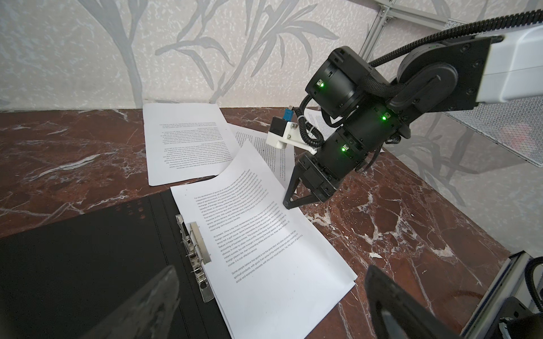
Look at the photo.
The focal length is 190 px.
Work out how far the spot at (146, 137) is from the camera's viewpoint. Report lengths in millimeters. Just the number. 451
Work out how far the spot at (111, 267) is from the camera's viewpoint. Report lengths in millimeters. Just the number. 262
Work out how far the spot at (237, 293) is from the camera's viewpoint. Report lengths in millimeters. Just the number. 274
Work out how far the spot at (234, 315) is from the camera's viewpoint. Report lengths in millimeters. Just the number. 256
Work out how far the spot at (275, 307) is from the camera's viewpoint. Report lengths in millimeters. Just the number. 275
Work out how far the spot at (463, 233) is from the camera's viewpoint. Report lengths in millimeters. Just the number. 498
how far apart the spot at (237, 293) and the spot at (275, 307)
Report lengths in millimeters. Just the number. 57
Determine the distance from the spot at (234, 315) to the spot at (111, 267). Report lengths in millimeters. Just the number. 181
